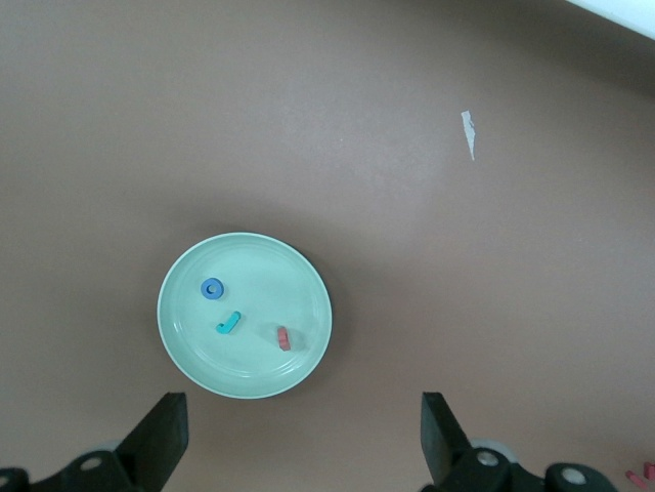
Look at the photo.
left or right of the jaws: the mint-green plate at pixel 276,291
Left.
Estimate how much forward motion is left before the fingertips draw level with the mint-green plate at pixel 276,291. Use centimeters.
Around 30.4 centimeters.
